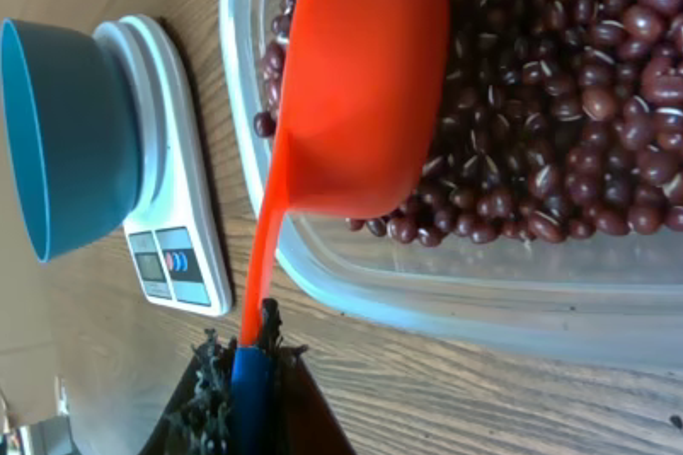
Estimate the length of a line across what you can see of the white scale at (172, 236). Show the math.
Actual size ≈ 21.2 cm
Edges: (128, 16), (187, 310)
Size in the image = sqrt((187 - 128)^2 + (310 - 16)^2) = 300 px
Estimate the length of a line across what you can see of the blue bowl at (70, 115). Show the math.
Actual size ≈ 13.9 cm
Edges: (57, 27), (88, 243)
Size in the image = sqrt((88 - 57)^2 + (243 - 27)^2) = 218 px
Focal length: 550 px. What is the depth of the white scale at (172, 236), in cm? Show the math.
Depth = focal length * actual size / size in the image = 550 * 21.2 / 300 = 38.9 cm
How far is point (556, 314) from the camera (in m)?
0.089
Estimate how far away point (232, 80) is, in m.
0.168
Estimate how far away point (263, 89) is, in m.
0.167
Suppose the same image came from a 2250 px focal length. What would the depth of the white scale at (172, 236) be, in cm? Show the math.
Depth = focal length * actual size / size in the image = 2250 * 21.2 / 300 = 159.0 cm
